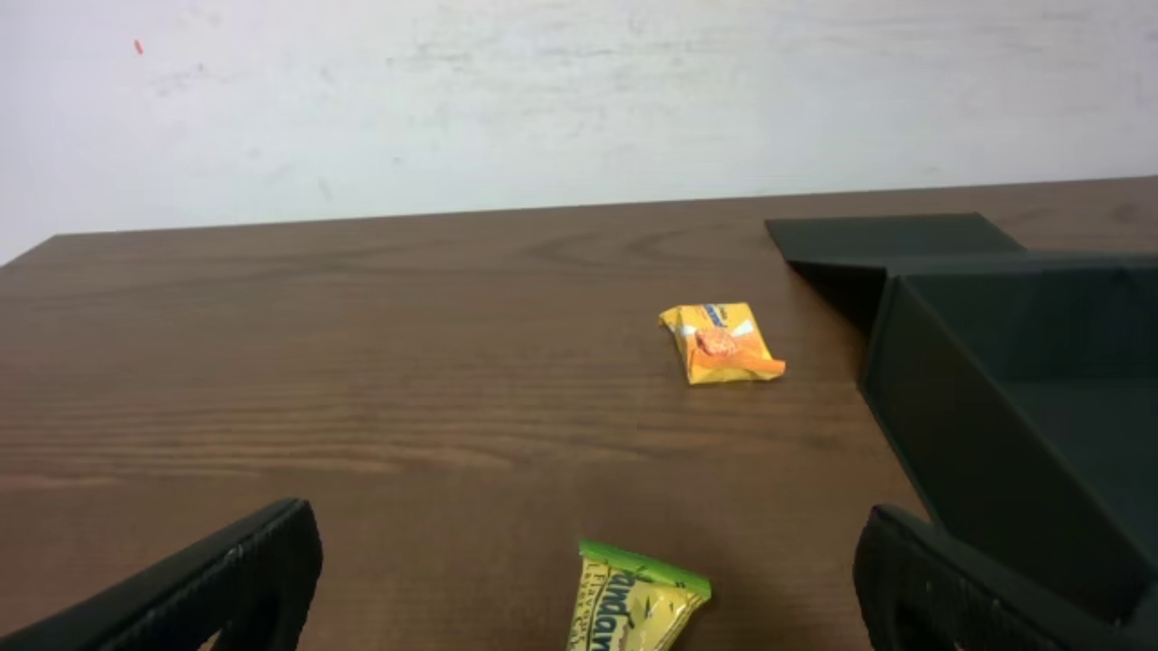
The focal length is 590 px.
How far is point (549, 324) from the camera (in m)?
0.431
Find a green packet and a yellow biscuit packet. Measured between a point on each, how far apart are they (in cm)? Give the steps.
Green packet: pixel (641, 595), depth ≈ 21.4 cm
Yellow biscuit packet: pixel (713, 328), depth ≈ 36.8 cm
Offset across the image ≈ 11.5 cm
Depth offset = 36.8 − 21.4 = 15.4 cm
Distance = √(offset across the image² + depth offset²) = √(11.5² + 15.4²) = 19.2 cm
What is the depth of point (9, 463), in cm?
33.7
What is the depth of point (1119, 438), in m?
0.311
